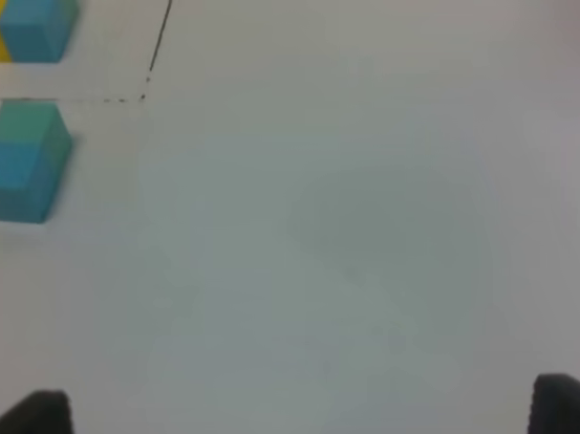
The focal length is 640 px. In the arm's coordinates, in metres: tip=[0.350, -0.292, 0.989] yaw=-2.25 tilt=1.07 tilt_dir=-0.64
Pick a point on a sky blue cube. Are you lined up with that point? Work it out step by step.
Sky blue cube: at (21, 178)
Where the gripper would land if it went straight down: below the picture
Gap right in the picture ≈ -0.169 m
Gap up in the picture ≈ 0.251 m
Picture right, in the arm's axes = (cos(yaw), sin(yaw)) = (cos(-2.25), sin(-2.25)) = (-0.628, -0.778)
Picture up, in the arm's axes = (-sin(yaw), cos(yaw)) = (0.778, -0.628)
Move = gap right * picture right + gap up * picture up = -0.169 * (-0.628, -0.778) + 0.251 * (0.778, -0.628) = (0.301, -0.026) m
New position = tip + move = (0.350, -0.292) + (0.301, -0.026) = (0.651, -0.318) m
Distance to move = sqrt(0.301^2 + (-0.026)^2) = 0.302 m
Lined up (within 0.02 m)? 0.302 >= 0.02, so no
